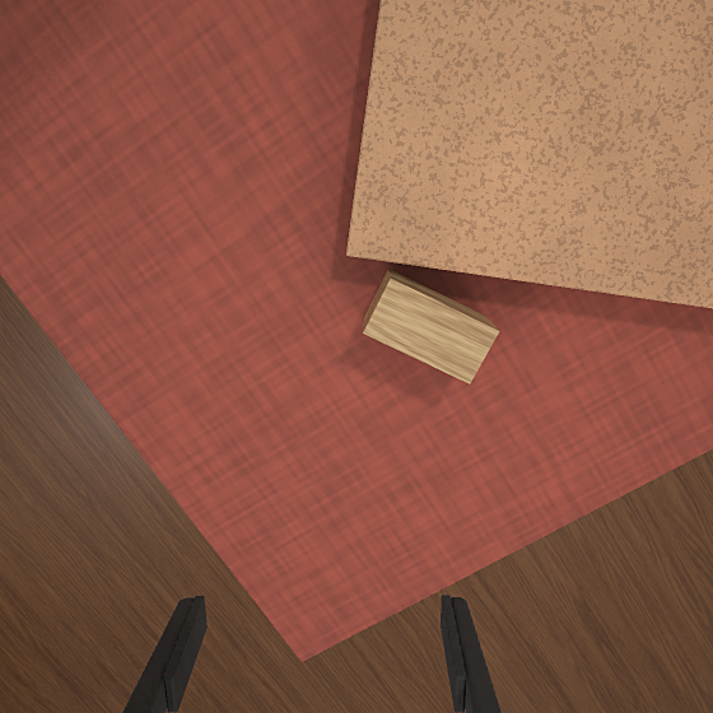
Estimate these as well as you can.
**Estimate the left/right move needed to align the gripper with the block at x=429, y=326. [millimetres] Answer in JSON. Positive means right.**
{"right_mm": 39}

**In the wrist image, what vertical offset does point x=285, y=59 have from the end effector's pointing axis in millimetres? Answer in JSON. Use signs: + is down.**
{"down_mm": -142}

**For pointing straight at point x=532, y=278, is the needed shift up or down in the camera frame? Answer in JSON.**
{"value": "up"}

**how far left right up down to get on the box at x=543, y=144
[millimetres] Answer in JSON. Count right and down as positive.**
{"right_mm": 89, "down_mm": -102}

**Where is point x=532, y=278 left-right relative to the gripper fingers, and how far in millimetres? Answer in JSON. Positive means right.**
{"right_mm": 89}

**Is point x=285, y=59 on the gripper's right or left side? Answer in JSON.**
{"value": "left"}

